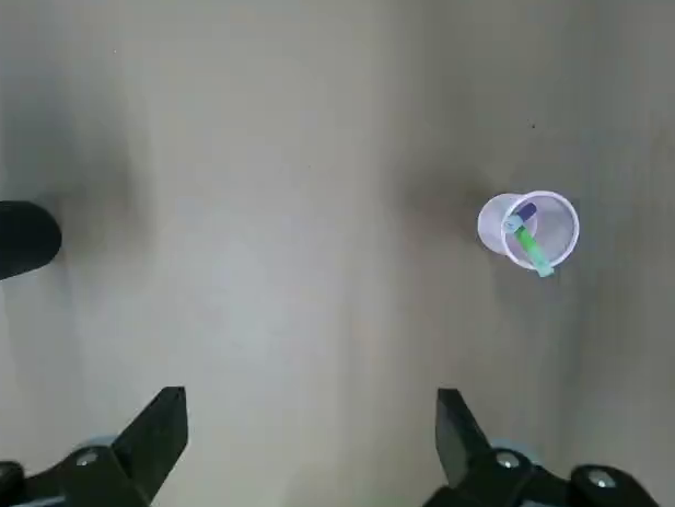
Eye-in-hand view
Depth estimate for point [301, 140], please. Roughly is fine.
Maybe 561 millimetres.
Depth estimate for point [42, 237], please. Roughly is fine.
Maybe 540 millimetres.
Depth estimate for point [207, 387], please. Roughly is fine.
Maybe 612 millimetres.
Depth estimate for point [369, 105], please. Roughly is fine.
Maybe 554 millimetres.
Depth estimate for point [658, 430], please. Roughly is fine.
Maybe 624 millimetres.
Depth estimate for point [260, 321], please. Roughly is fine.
Maybe 598 millimetres.
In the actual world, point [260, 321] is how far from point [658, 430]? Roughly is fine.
I get 608 millimetres.
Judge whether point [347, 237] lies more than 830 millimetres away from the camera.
no
